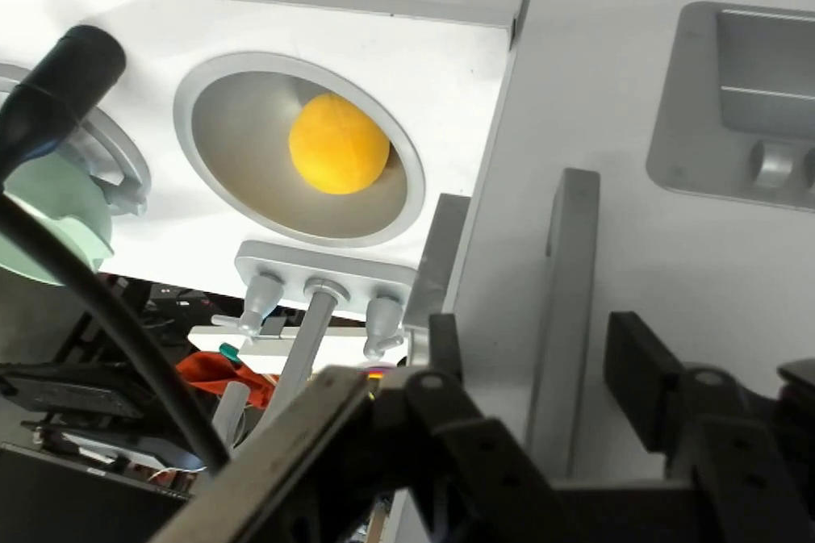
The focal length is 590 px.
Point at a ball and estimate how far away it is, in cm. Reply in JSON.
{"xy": [339, 144], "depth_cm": 37.1}
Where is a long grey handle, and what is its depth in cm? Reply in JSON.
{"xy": [567, 307], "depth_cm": 17.2}
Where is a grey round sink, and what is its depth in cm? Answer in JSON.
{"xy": [240, 145], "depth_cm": 39.8}
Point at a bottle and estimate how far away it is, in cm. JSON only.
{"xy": [64, 89], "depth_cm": 30.8}
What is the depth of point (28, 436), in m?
2.166
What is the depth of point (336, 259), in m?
0.453
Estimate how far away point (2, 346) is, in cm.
210.4
